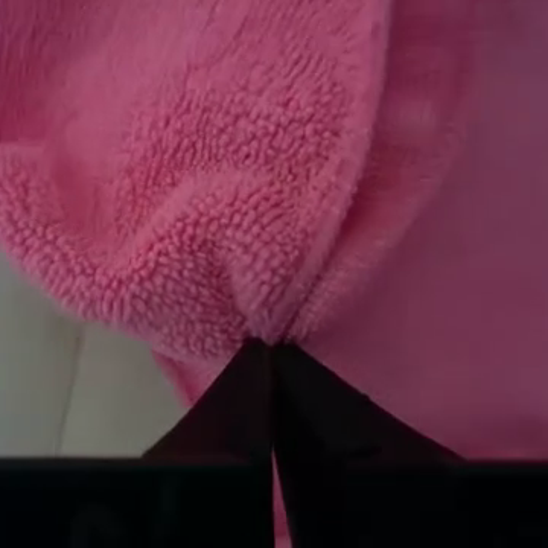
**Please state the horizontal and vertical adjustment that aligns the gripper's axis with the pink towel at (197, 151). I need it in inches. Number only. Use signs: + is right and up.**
-0.7, 1.7

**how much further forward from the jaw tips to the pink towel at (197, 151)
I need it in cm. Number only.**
1.5

